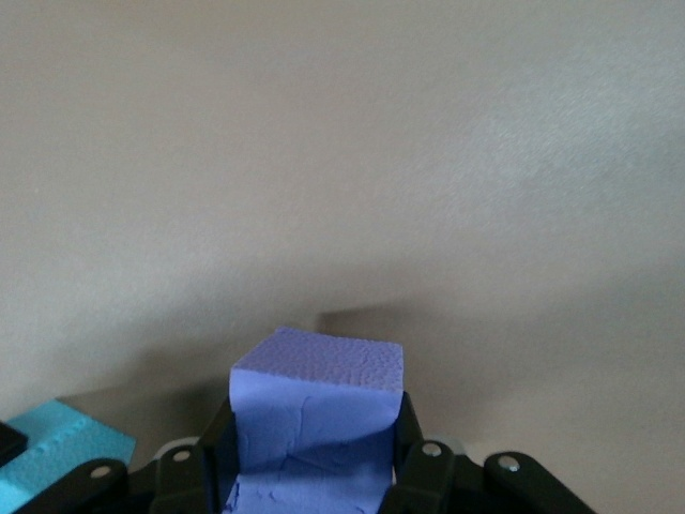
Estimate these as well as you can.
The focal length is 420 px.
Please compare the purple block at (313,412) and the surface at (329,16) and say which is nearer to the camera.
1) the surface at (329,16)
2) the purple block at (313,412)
2) the purple block at (313,412)

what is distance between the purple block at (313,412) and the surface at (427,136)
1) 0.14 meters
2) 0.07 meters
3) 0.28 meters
1) 0.14 meters

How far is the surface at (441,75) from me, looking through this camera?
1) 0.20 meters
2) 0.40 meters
1) 0.20 meters

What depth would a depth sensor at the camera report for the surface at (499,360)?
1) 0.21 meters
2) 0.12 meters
1) 0.21 meters

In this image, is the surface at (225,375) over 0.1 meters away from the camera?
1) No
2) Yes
2) Yes

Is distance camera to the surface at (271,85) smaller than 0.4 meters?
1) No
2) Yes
2) Yes

